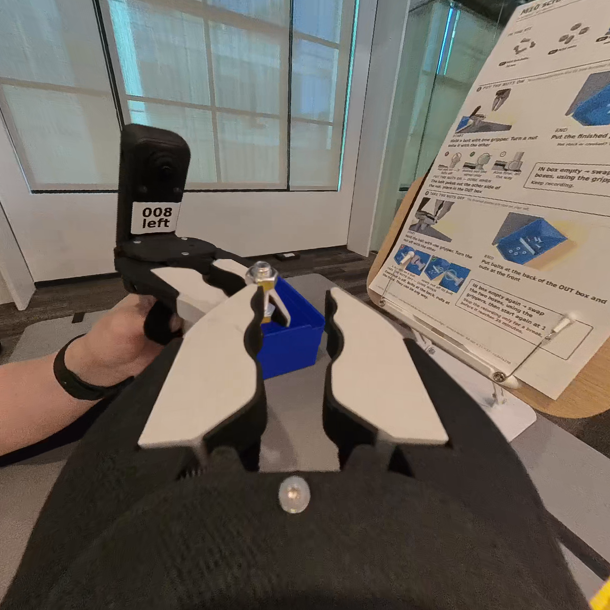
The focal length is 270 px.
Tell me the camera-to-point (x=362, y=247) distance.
3.62m
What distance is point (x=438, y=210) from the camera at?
0.42m
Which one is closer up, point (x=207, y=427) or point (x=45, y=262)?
point (x=207, y=427)
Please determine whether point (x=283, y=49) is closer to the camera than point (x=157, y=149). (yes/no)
no
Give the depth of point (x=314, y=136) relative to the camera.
3.06m
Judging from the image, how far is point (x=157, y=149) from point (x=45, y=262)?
2.94m
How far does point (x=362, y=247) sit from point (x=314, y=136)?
1.42m
